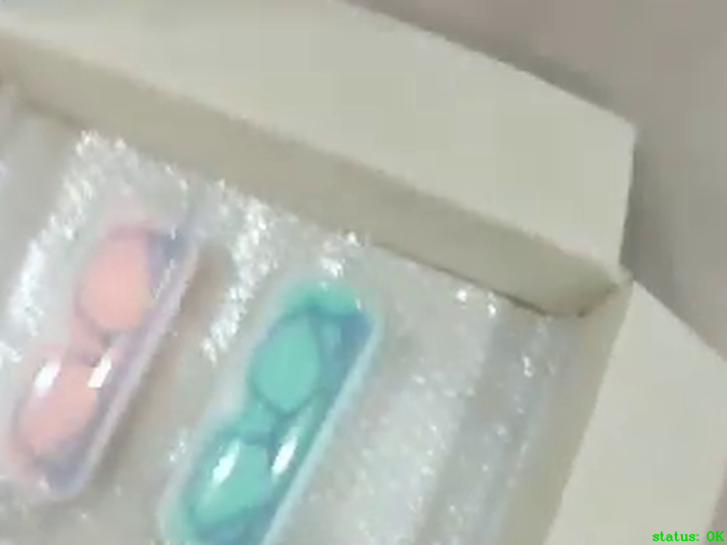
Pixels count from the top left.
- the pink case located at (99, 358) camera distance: 0.467 metres
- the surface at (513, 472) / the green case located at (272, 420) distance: 0.131 metres
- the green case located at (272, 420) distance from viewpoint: 0.435 metres
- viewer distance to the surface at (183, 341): 0.471 metres
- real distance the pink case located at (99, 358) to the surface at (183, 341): 0.047 metres
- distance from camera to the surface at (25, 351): 0.466 metres
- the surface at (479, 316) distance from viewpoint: 0.479 metres
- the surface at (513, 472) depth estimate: 0.459 metres
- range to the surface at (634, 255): 0.493 metres
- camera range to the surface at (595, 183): 0.428 metres
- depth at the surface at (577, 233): 0.429 metres
